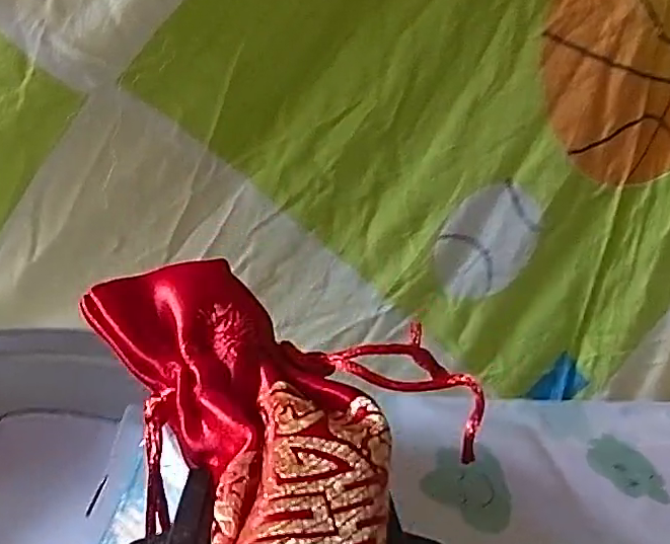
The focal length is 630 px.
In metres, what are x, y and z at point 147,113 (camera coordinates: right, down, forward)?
(-0.095, -0.083, 0.304)

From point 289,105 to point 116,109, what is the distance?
9.0cm

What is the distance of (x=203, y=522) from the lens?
92 mm

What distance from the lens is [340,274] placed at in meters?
0.350

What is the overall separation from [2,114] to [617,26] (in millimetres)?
336

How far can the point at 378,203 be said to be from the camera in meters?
0.339

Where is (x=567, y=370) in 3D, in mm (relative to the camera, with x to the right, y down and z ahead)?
(150, 60, 378)

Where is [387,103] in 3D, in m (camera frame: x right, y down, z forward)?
(0.029, -0.089, 0.323)

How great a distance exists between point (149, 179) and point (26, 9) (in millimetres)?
114

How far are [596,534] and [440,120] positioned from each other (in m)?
0.223

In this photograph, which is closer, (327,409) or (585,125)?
(327,409)

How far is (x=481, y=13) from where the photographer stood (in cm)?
30.9

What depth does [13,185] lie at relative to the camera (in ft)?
0.998

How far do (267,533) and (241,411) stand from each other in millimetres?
31

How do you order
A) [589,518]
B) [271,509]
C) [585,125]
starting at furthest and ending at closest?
[585,125] → [589,518] → [271,509]

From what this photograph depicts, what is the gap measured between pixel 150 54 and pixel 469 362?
9.87 inches

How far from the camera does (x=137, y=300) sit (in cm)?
13.0

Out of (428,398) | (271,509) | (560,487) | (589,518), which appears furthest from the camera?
(428,398)

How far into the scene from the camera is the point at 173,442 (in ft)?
0.391

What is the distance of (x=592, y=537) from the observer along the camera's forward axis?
0.824 feet

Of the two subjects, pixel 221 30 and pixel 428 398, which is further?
pixel 428 398

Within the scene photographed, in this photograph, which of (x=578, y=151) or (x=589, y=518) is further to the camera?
(x=578, y=151)

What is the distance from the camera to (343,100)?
321mm
